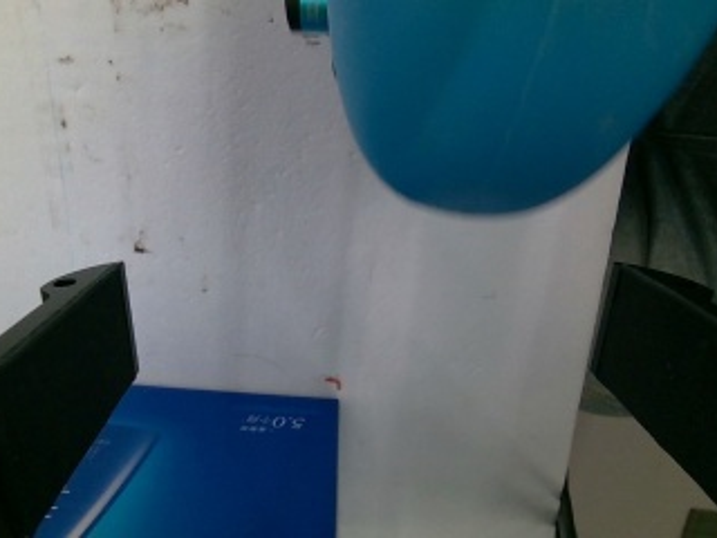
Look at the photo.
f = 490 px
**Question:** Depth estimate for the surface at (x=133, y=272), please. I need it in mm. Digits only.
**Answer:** 266

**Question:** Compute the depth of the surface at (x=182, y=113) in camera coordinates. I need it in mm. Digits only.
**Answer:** 244

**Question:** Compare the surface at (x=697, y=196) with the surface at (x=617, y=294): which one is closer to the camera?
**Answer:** surface at (x=617, y=294)

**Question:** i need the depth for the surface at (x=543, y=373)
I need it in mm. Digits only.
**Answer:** 291

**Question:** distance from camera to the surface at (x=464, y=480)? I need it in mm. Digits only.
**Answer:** 309

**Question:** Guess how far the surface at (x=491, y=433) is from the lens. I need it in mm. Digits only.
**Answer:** 301

